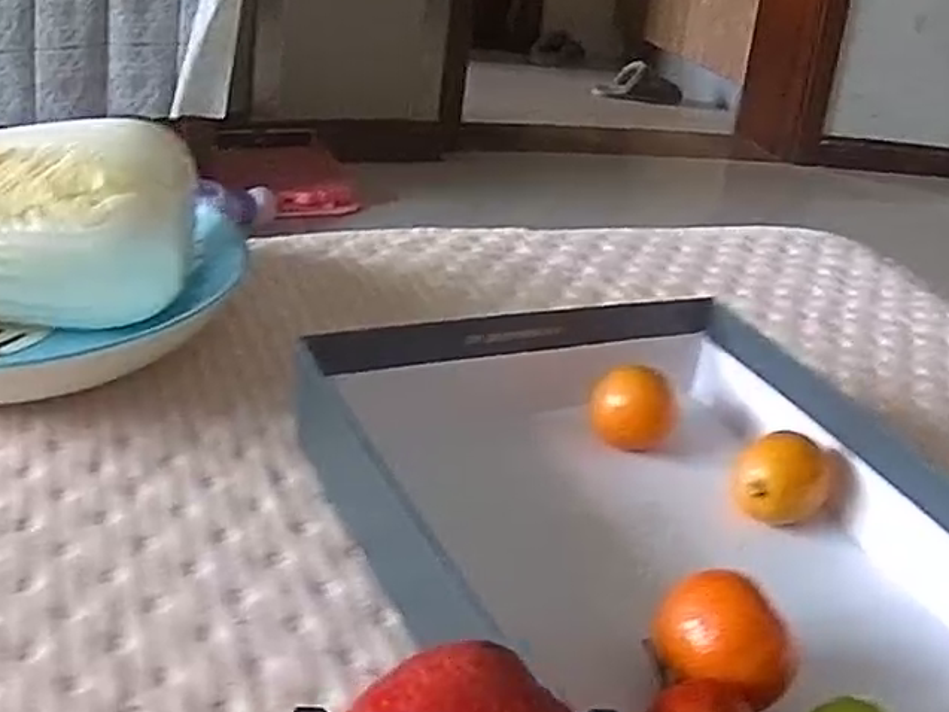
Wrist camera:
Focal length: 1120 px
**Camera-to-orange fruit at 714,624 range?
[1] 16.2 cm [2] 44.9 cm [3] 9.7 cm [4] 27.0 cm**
4

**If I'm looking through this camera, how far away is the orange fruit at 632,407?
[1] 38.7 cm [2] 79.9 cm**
1

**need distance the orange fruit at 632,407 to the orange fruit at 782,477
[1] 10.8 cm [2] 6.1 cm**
2

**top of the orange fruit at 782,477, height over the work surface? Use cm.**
3.0 cm

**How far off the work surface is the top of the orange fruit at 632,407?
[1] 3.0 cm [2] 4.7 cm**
1

